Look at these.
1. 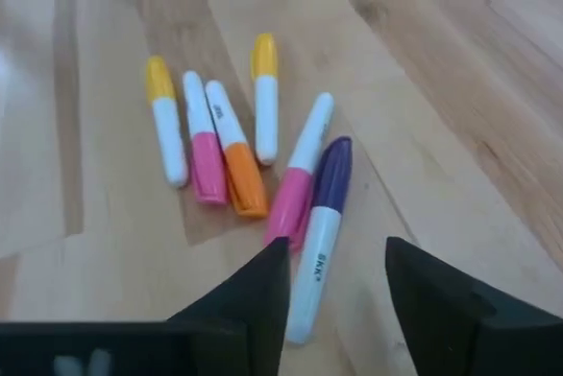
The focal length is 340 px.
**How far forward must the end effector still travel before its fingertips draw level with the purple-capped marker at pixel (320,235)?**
2.0 centimetres.

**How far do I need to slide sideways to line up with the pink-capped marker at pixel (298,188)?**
Left by 1.3 centimetres.

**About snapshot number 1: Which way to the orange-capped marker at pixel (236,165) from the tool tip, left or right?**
Left.

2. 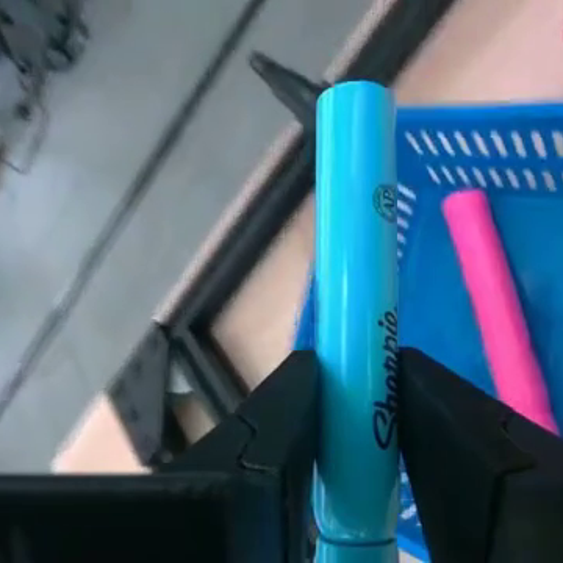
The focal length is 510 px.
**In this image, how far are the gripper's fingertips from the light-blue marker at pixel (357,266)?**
2.7 centimetres.

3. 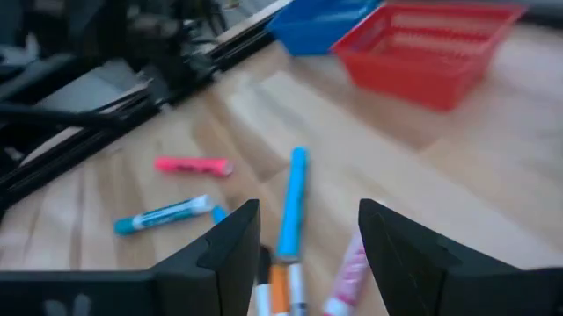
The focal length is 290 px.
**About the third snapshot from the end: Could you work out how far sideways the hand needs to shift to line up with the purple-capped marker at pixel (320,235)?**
Left by 0.5 centimetres.

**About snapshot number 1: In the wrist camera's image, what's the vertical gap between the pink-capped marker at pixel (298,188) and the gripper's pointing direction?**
Up by 0.6 centimetres.

